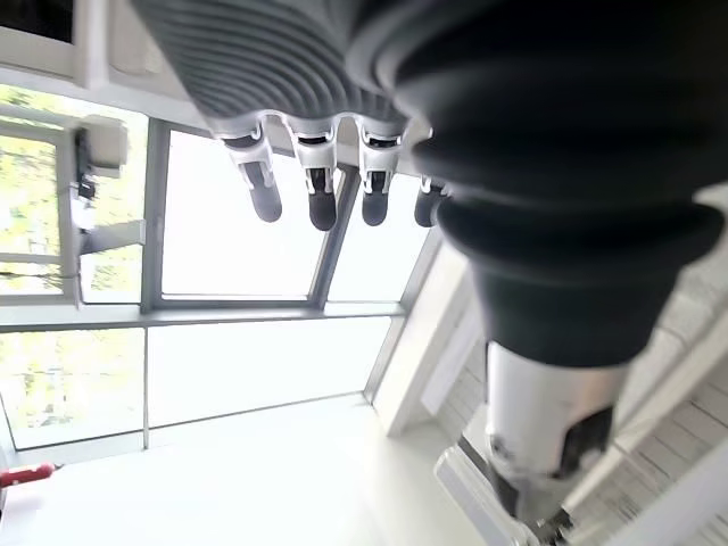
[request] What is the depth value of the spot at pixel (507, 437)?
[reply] approx. 7.3 cm
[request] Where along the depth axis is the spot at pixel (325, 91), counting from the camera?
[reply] approx. 8.8 cm
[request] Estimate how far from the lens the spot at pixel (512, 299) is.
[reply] approx. 6.2 cm
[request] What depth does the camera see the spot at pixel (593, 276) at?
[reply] approx. 5.1 cm
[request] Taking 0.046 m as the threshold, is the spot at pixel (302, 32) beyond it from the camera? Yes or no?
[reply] yes
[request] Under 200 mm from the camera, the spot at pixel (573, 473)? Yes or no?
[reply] yes
